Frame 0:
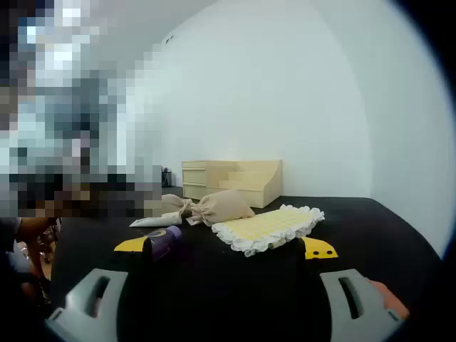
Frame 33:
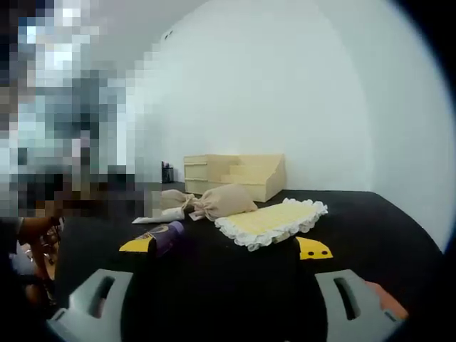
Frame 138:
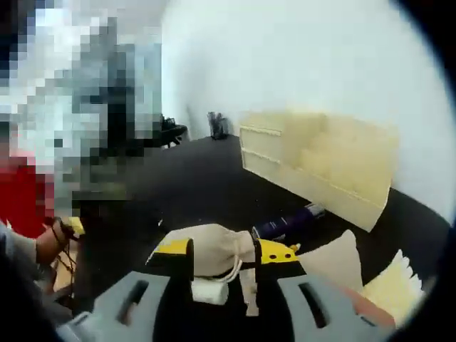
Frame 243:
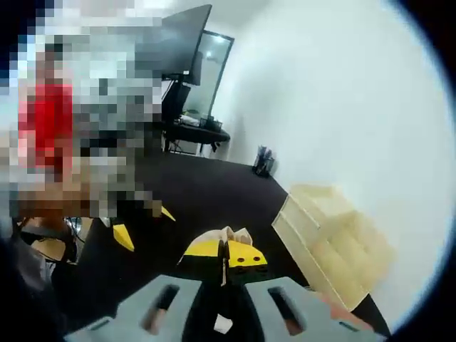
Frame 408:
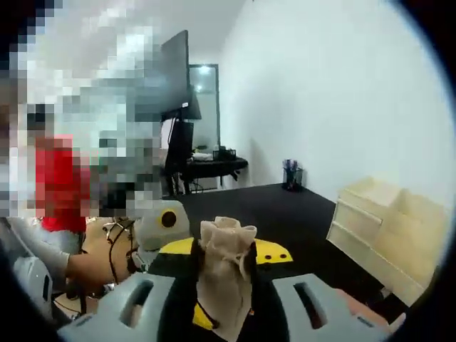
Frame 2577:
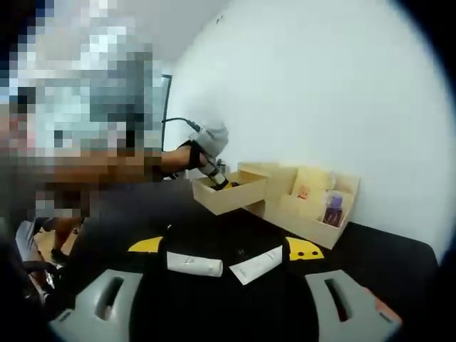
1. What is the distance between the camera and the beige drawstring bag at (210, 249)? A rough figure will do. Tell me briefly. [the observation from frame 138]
I'd estimate 141 millimeters.
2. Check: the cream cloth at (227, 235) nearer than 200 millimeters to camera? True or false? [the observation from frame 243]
true
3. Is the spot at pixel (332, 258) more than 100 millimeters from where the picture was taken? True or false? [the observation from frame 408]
true
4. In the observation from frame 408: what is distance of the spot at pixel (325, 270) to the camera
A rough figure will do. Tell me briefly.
I'd say 205 millimeters.
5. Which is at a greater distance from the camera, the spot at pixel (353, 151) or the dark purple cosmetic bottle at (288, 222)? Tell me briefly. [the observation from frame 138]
The spot at pixel (353, 151) is farther.
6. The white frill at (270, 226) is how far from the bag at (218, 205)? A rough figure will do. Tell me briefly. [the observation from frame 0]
Estimated: 113 millimeters.
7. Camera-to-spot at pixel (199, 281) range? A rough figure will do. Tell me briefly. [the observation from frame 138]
I'd estimate 127 millimeters.
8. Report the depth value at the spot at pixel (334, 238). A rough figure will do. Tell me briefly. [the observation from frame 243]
Maybe 306 millimeters.
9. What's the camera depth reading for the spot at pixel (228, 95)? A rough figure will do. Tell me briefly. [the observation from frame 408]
The depth is 1811 millimeters.
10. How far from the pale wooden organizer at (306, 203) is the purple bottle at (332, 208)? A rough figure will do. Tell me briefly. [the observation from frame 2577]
Roughly 104 millimeters.
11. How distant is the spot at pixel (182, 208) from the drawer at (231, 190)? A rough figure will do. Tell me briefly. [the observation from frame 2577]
Somewhere around 205 millimeters.
